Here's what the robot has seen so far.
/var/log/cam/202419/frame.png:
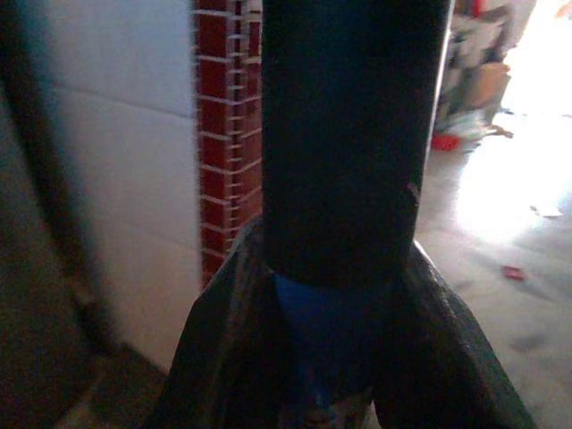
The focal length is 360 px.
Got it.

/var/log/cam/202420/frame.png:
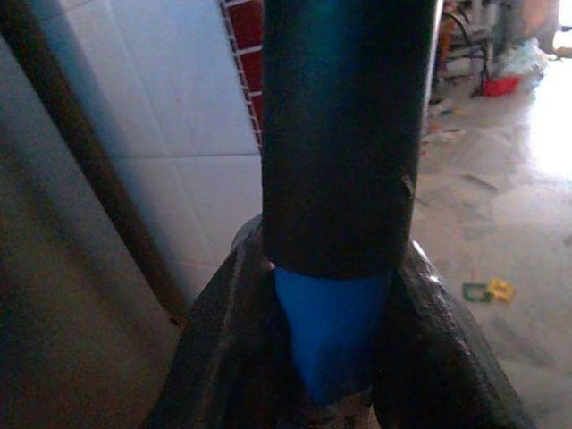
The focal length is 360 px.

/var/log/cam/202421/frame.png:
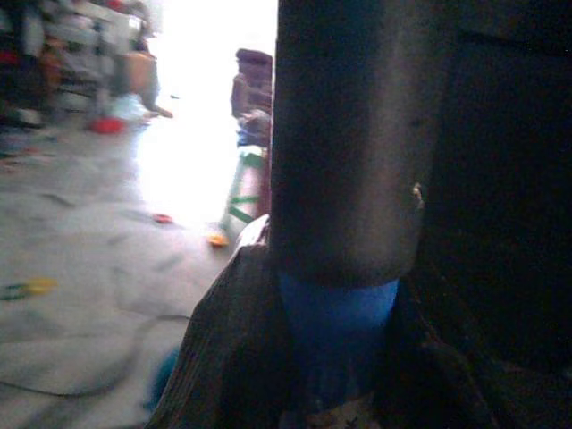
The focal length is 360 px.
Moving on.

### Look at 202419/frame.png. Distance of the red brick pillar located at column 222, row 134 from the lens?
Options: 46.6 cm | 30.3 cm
46.6 cm

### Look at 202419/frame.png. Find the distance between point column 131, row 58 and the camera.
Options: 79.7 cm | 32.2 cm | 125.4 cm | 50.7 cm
50.7 cm

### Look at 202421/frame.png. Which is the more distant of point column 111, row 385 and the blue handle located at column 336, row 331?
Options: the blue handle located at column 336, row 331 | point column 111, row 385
point column 111, row 385

